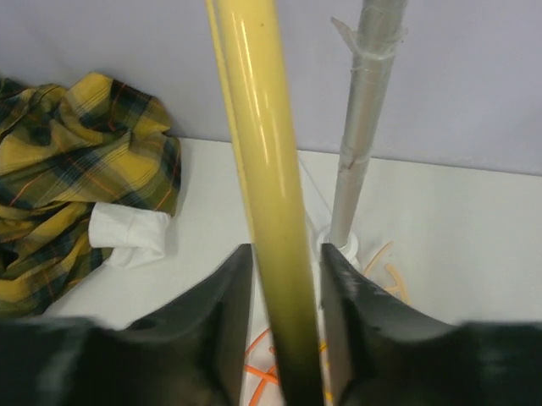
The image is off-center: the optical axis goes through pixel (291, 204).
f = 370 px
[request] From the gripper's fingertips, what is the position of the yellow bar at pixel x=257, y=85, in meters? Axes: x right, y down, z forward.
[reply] (-0.007, -0.048, -0.059)
